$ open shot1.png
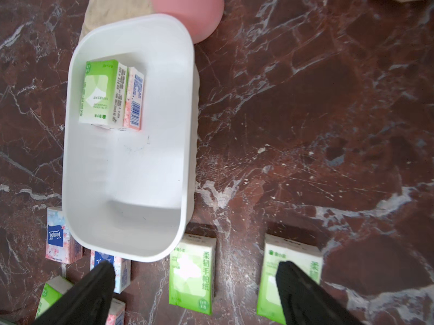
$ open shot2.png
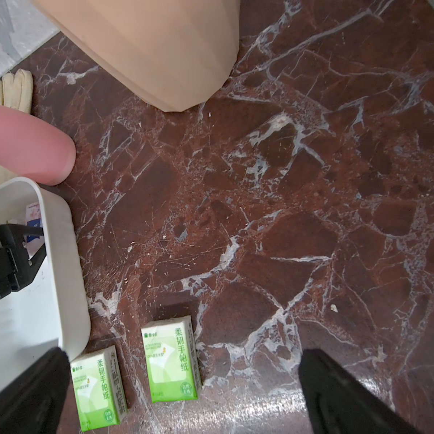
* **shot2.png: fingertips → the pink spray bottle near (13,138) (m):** 0.333
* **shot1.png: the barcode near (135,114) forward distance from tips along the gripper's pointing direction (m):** 0.187
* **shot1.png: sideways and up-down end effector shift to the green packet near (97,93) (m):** left: 0.119 / up: 0.061
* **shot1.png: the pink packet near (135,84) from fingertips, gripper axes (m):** left: 0.082 / up: 0.067 / forward: 0.199
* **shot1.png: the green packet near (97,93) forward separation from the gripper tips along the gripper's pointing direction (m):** 0.167
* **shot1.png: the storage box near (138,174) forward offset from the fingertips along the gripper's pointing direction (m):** 0.169
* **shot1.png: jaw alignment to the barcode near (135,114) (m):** left: 0.084 / up: 0.032
